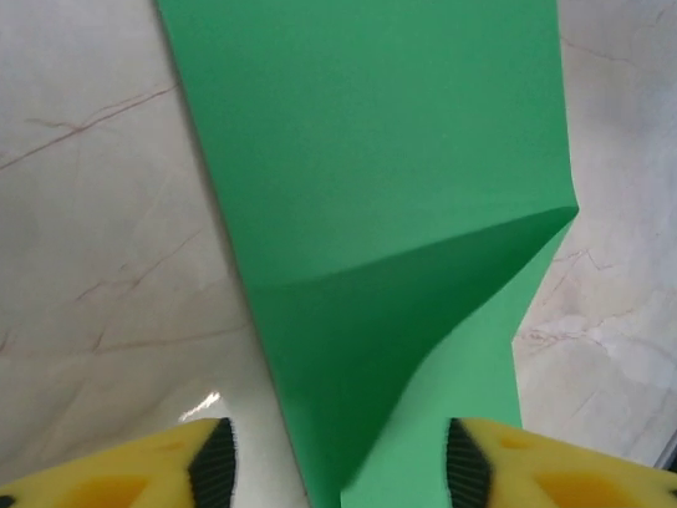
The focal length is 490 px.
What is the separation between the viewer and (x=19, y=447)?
0.083 meters

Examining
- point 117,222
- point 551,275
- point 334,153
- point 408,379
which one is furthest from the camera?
point 551,275

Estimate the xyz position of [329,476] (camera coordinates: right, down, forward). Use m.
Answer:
(-0.002, 0.059, 0.128)

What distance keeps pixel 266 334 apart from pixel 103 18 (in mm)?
70

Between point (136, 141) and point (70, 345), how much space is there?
0.039 m

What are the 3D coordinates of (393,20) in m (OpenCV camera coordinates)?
(0.014, -0.061, 0.127)

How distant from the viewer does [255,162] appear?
106 mm

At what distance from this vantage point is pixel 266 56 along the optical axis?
10.5cm

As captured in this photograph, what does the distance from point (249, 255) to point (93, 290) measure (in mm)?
32

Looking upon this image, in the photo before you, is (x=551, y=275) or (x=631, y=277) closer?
(x=551, y=275)

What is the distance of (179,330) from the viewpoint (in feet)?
0.326

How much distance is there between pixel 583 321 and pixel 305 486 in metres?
0.148

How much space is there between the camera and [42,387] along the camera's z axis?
0.278 ft

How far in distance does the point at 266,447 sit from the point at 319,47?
95 millimetres

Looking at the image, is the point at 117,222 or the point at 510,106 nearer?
the point at 117,222

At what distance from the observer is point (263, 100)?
0.347 feet

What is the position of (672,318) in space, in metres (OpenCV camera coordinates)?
(0.196, 0.038, 0.284)

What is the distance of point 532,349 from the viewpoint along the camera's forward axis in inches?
7.38

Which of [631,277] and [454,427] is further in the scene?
[631,277]

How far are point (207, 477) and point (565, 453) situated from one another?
56 mm

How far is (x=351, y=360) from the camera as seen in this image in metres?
0.129

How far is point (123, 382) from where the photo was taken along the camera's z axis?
9.3cm

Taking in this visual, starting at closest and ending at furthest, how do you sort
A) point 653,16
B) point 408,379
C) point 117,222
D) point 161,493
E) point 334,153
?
point 161,493
point 117,222
point 334,153
point 408,379
point 653,16
